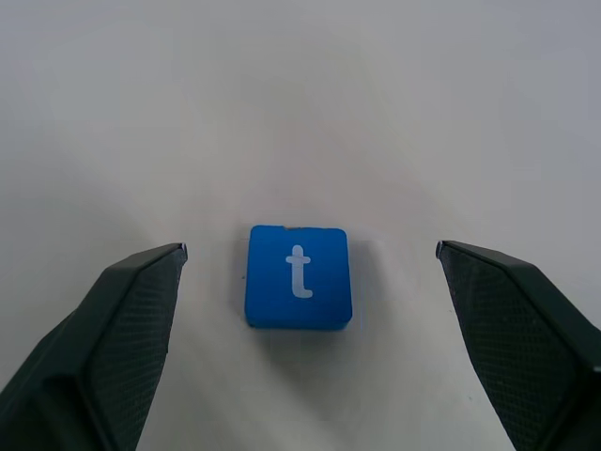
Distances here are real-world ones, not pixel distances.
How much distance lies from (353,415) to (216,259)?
66 millimetres

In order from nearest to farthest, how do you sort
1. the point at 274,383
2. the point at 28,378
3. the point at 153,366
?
the point at 28,378
the point at 153,366
the point at 274,383

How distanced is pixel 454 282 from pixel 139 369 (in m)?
0.076

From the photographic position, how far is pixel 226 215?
0.450ft

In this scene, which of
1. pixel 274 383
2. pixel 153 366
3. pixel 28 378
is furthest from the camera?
pixel 274 383

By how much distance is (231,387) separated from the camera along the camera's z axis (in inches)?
4.22

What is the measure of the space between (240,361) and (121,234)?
0.060m

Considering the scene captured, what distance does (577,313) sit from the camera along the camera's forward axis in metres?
0.063

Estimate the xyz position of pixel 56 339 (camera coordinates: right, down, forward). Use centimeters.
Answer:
(-3.8, 1.8, 5.9)

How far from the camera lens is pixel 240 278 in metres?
0.126

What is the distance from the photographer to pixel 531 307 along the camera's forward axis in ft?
0.211

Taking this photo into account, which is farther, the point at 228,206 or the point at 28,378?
the point at 228,206

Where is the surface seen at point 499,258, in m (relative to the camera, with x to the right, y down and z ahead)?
(0.044, 0.007, 0.079)

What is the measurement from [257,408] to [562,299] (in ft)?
0.266

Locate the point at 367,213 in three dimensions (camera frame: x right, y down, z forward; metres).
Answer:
(0.027, -0.004, 0.139)

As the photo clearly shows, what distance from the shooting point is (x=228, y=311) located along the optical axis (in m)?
0.119

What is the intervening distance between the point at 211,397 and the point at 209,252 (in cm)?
4.7

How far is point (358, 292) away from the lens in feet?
0.409

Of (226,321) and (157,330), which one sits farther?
(226,321)

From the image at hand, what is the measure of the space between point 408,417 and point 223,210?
3.56 inches

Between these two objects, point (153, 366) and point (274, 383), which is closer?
point (153, 366)

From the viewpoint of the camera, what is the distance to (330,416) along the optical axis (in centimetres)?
10.5

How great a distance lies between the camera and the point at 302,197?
141mm
